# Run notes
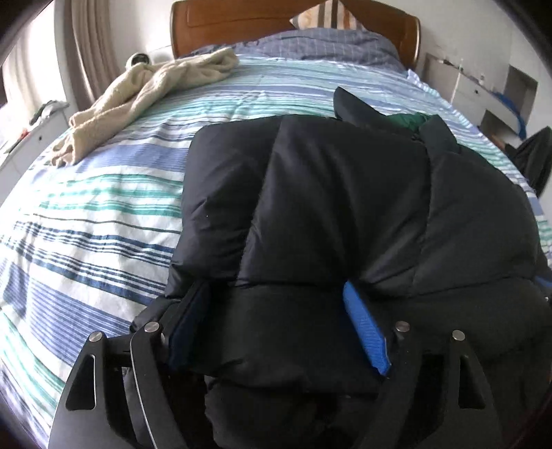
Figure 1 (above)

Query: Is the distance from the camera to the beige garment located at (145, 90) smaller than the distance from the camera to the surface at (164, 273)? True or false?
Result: false
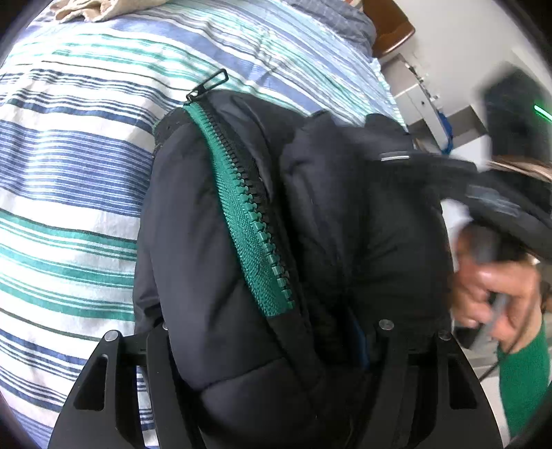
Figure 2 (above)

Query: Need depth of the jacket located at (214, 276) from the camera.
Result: That's 0.063 m.
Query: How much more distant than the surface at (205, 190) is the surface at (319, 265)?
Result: It's 0.027 m deeper.
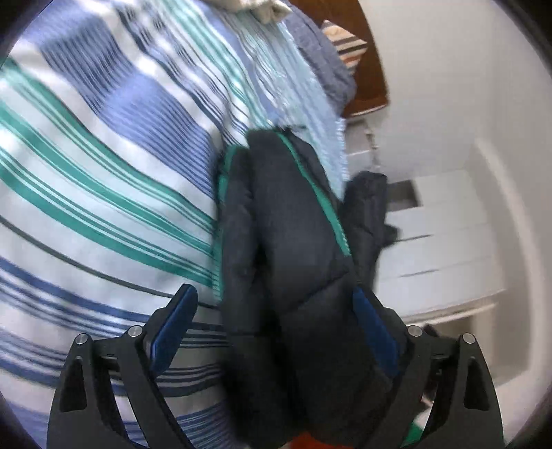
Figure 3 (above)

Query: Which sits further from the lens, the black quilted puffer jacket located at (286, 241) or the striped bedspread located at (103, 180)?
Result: The more distant is the black quilted puffer jacket.
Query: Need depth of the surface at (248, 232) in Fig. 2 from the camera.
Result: 0.071 m.
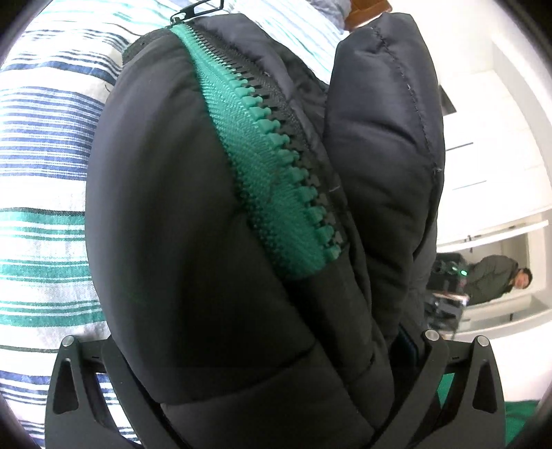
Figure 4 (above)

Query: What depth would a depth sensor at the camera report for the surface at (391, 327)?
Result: Maybe 0.073 m.
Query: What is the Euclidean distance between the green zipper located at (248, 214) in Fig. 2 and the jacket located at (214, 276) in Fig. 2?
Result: About 0.024 m, straight-line.
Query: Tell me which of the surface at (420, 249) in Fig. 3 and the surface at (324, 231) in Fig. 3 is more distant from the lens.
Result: The surface at (420, 249) in Fig. 3 is farther.
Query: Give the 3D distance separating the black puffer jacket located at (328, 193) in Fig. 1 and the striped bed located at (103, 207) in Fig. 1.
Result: I get 0.204 m.
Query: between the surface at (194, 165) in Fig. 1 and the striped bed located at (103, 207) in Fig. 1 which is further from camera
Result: the striped bed located at (103, 207) in Fig. 1
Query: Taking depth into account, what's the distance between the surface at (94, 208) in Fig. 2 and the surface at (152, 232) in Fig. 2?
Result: Roughly 0.065 m in a straight line.
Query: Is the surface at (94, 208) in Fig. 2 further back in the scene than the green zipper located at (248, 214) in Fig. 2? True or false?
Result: true
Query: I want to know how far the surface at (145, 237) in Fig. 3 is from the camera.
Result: Looks like 0.101 m.
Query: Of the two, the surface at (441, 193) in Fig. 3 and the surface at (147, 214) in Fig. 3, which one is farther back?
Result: The surface at (441, 193) in Fig. 3 is further away.
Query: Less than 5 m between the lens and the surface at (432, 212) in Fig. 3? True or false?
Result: true
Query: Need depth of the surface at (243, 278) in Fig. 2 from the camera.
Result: About 0.067 m from the camera.
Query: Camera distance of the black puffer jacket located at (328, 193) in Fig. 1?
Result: The depth is 0.109 m.
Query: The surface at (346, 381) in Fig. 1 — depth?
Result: Looks like 0.061 m.
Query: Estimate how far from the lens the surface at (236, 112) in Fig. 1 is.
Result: The depth is 0.285 m.
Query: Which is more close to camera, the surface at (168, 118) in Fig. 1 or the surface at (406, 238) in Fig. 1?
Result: The surface at (406, 238) in Fig. 1 sits closer.
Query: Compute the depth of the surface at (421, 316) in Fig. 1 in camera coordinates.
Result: Its depth is about 0.087 m.
